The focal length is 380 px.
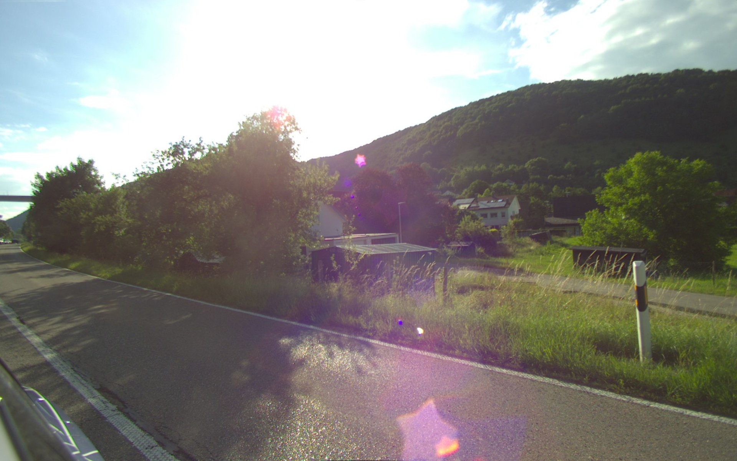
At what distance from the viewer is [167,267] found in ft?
53.7

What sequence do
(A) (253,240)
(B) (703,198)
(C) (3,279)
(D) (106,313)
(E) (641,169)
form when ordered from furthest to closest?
(E) (641,169), (B) (703,198), (C) (3,279), (A) (253,240), (D) (106,313)

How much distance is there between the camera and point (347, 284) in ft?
30.4

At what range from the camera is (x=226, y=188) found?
11442 mm

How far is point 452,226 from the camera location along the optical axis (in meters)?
42.4

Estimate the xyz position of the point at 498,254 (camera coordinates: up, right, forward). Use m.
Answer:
(-2.74, 14.93, 42.18)

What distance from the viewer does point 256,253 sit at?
457 inches

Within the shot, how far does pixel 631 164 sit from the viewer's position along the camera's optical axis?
29780mm

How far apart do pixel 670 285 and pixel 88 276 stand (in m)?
23.2

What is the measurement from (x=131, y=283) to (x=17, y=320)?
17.0 ft

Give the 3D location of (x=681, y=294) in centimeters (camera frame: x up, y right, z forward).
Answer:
(-221, 1107, 1327)

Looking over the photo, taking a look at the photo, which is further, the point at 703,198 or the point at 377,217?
the point at 377,217

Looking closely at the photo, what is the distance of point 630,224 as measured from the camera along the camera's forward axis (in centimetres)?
2679

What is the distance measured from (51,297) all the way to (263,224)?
5398mm

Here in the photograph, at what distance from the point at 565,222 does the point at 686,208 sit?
55133 mm

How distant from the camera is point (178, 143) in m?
18.5

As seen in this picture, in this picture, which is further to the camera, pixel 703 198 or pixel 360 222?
pixel 360 222

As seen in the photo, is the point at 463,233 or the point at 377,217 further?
the point at 463,233

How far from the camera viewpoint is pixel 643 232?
26.3 meters

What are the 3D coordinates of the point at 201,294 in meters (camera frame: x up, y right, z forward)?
(-1.51, -3.83, 9.09)

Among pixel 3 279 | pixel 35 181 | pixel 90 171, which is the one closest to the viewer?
pixel 3 279

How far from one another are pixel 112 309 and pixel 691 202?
113ft

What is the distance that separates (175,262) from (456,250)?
2985 centimetres
